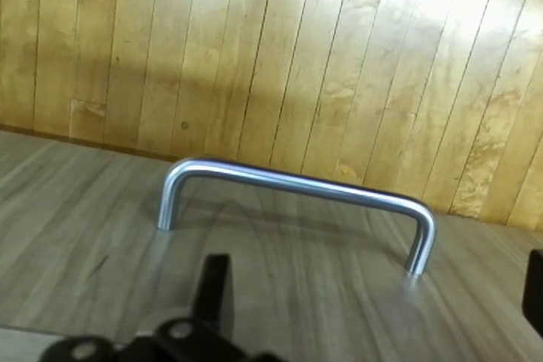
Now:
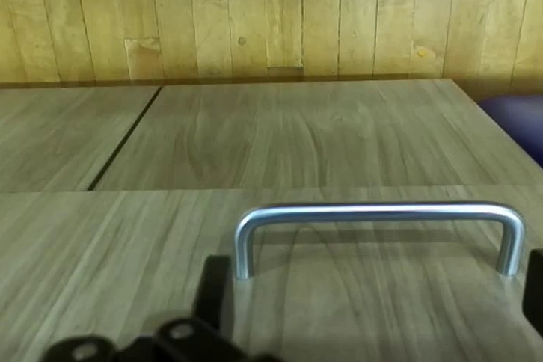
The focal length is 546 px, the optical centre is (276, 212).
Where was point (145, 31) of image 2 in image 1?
[93, 97]
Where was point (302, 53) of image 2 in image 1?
[238, 148]
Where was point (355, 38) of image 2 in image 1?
[288, 146]
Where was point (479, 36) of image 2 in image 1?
[395, 167]
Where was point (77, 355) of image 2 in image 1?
on the gripper
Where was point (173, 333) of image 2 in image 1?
on the gripper
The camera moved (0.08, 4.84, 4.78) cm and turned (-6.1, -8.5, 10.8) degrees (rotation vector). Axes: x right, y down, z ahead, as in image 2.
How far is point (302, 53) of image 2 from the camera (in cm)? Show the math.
Same point in image 1: (238, 148)
Lens distortion: small
With the camera's turn undone = (238, 148) rotated by (6.1, 8.5, -10.8) degrees = (302, 89)
Disparity in y = 89 − 53 = 36 px
Pixels from centre = 89 − 212 = -123 px
Depth = (focal length × move down − pixels from centre × move ahead) ÷ disparity = (546 × 4.84 − (-123) × 4.78) ÷ 36 = (2642.64 − (-587.94)) ÷ 36 = 3230.58 ÷ 36 = 89.7 cm
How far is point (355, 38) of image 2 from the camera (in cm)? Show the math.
Same point in image 1: (288, 146)
Lens distortion: small
With the camera's turn undone = (288, 146) rotated by (6.1, 8.5, -10.8) degrees = (352, 76)
Disparity in y = 76 − 38 = 38 px
Pixels from centre = 76 − 212 = -136 px
Depth = (focal length × move down − pixels from centre × move ahead) ÷ disparity = (546 × 4.84 − (-136) × 4.78) ÷ 38 = (2642.64 − (-650.08)) ÷ 38 = 3292.72 ÷ 38 = 86.7 cm
